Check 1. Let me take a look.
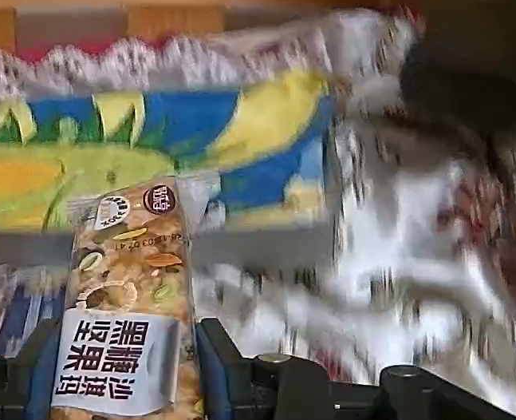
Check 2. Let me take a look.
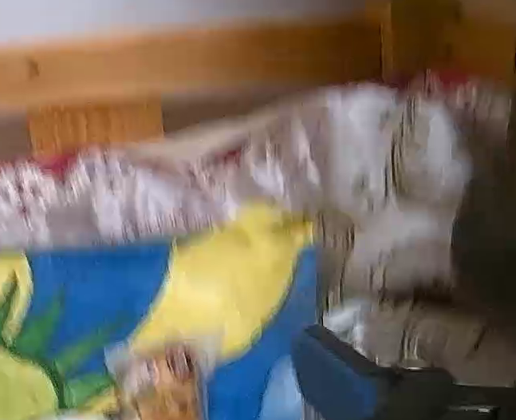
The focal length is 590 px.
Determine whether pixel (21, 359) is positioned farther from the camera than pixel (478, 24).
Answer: No.
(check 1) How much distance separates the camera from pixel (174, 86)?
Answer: About 0.621 metres.
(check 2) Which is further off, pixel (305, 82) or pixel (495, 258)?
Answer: Pixel (305, 82).
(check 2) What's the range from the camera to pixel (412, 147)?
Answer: About 0.325 metres.
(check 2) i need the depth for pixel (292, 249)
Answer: About 0.324 metres.
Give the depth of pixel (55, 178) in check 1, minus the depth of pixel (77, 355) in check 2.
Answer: 0.187 metres.
